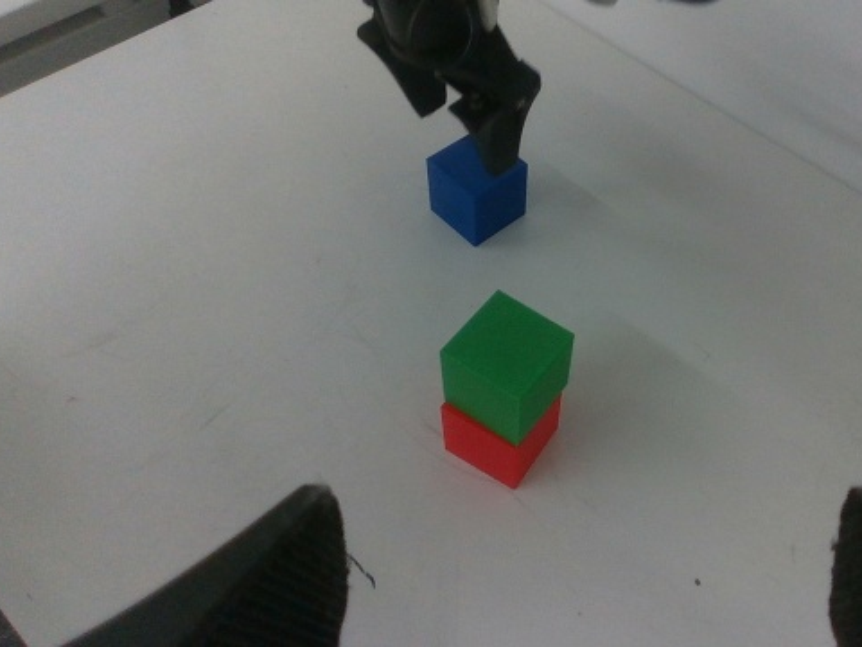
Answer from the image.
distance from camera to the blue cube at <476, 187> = 541 mm.
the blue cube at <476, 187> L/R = Left.
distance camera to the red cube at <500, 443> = 443 mm.
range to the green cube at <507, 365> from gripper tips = 288 mm.
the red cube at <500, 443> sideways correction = Left: 34 mm.
